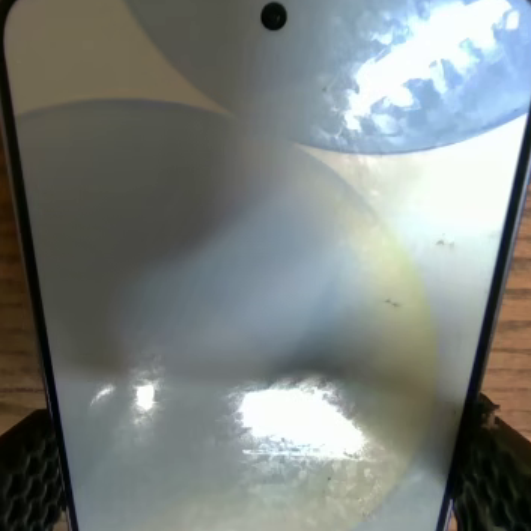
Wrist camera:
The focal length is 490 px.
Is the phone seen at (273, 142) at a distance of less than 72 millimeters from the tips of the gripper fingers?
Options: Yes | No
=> Yes
